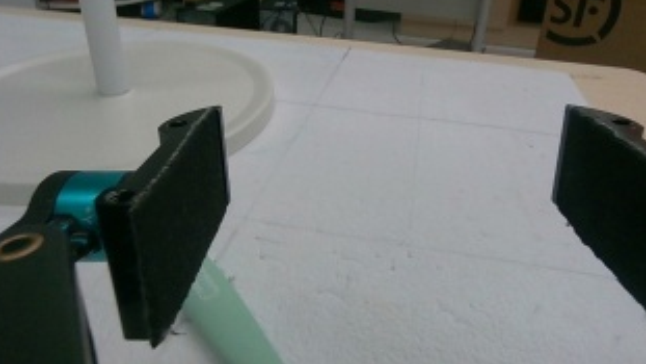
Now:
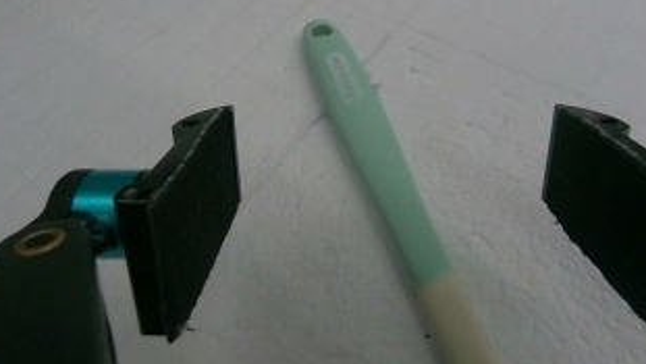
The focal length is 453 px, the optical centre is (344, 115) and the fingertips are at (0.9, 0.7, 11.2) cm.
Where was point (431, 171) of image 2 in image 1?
[294, 344]
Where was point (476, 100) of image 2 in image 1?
[321, 269]
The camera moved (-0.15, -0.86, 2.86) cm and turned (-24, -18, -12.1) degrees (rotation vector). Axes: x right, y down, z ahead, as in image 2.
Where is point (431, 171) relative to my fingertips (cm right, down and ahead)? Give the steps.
Same point in image 1: (294, 344)
Lens distortion: small
With the camera's turn undone = (294, 344) rotated by (24, 18, 12.1) degrees = (413, 138)
Shift in y = 138 - 171 = -33 px
Pixels from centre = 138 - 115 = 23 px
Depth = (focal length * move down - pixels from centre * move ahead) / shift = (453 * (-0.86) - 23 * 2.86) / (-33) = (-389.58 - 65.78) / (-33) = -455.36 / (-33) = 13.8 cm
Right of the camera = (x - centre x) * depth / focal length = (431 - 344) * 13.8 / 453 = 2.7 cm
Down from the camera = (y - centre y) * depth / focal length = (171 - 115) * 13.8 / 453 = 1.7 cm
Offset = (right, down, depth) - fingertips = (2.7, 1.7, 13.8) - (0.9, 0.7, 11.2) = (1.8, 1.0, 2.6) cm
Between the fingers? no
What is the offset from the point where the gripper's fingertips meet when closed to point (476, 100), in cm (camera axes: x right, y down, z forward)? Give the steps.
Same point in image 1: (321, 269)
Lens distortion: small
With the camera's turn undone = (321, 269) rotated by (24, 18, 12.1) degrees = (453, 82)
Shift in x = 453 - 476 = -23 px
Pixels from centre = 453 - 344 = 109 px
Depth = (focal length * move right - pixels from centre * move ahead) / shift = (453 * (-0.15) - 109 * 2.86) / (-23) = (-67.95 - 311.74) / (-23) = -379.69 / (-23) = 16.5 cm
Right of the camera = (x - centre x) * depth / focal length = (476 - 344) * 16.5 / 453 = 4.8 cm
Down from the camera = (y - centre y) * depth / focal length = (100 - 115) * 16.5 / 453 = -0.5 cm
Offset = (right, down, depth) - fingertips = (4.8, -0.5, 16.5) - (0.9, 0.7, 11.2) = (3.9, -1.2, 5.3) cm
Between the fingers? no
